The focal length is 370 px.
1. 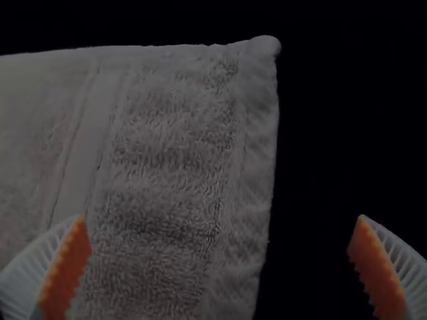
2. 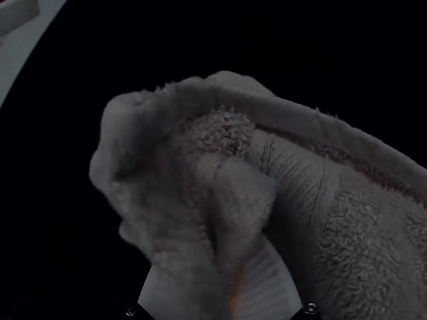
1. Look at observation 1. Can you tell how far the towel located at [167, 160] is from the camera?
Approximately 13.5 cm.
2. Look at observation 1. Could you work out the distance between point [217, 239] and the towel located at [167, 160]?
Approximately 3.5 cm.
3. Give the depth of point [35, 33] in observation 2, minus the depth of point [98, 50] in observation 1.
25.4 cm.
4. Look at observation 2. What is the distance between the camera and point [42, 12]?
Approximately 42.2 cm.
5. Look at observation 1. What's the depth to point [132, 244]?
Approximately 12.5 cm.
